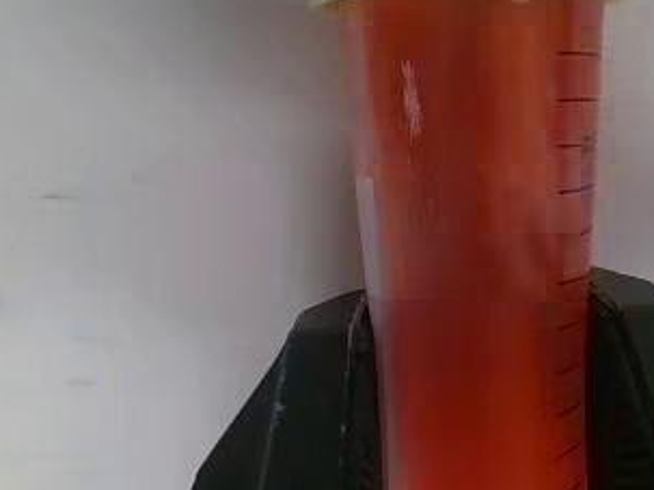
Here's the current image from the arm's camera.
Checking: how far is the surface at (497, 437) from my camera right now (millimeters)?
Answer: Estimated at 83 mm.
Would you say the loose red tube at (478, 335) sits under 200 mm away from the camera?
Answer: Yes.
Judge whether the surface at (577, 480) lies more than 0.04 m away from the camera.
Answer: Yes.
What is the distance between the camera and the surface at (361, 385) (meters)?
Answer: Somewhere near 0.082 m.
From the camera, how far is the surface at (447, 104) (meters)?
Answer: I'd say 0.076 m.
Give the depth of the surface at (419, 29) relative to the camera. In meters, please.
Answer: It's about 0.075 m away.
